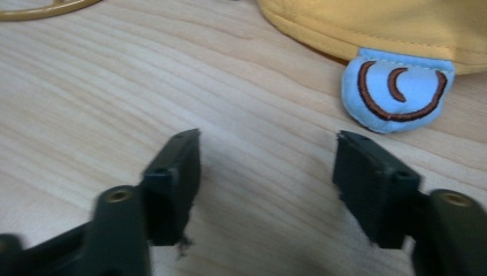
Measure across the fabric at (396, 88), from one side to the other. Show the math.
Physical span ≈ 3.8 cm
Opposite edges: (390, 132), (401, 55)
Span in pixels = √((401 − 390)² + (132 − 55)²) = 78 px
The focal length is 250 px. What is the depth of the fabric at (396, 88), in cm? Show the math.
Distance from the camera = focal length × physical span ÷ span in pixels = 250 × 3.8 ÷ 78 = 12.2 cm
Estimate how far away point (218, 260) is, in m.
0.10
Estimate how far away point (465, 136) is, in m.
0.12
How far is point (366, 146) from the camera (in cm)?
7.9
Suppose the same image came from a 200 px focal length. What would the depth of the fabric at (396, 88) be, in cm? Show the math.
Distance from the camera = focal length × physical span ÷ span in pixels = 200 × 3.8 ÷ 78 = 9.7 cm
